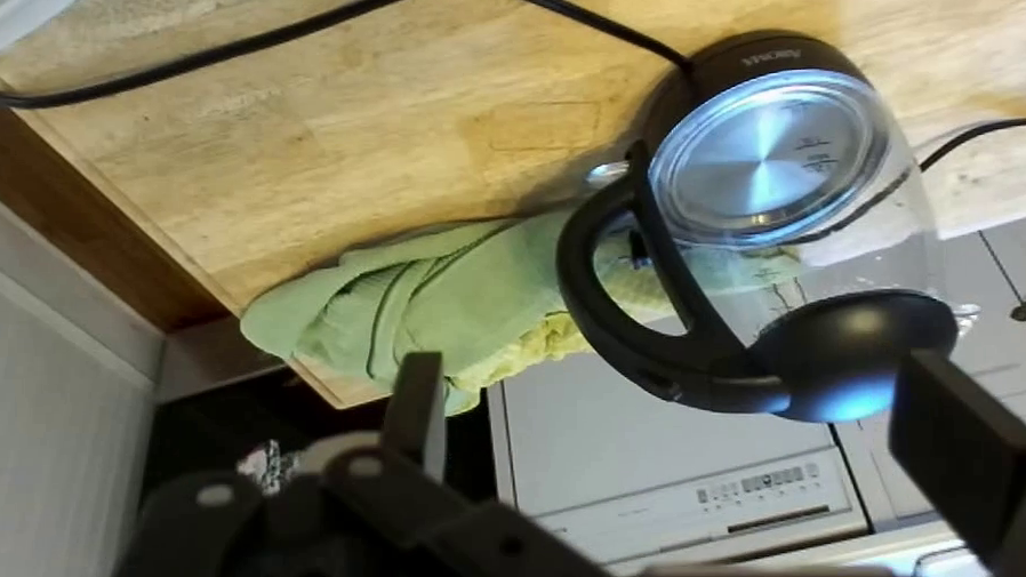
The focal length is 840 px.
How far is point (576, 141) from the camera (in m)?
0.566
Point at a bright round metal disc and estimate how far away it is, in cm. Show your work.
Location: (766, 155)
Edges: (660, 211), (889, 113)
Apparent size = sqrt((889 - 660)^2 + (211 - 113)^2) = 249 px
Actual size ≈ 14.7 cm
Depth = focal length * actual size / apparent size = 840 * 14.7 / 249 = 49.6 cm
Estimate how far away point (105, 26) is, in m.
0.465
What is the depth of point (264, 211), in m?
0.589
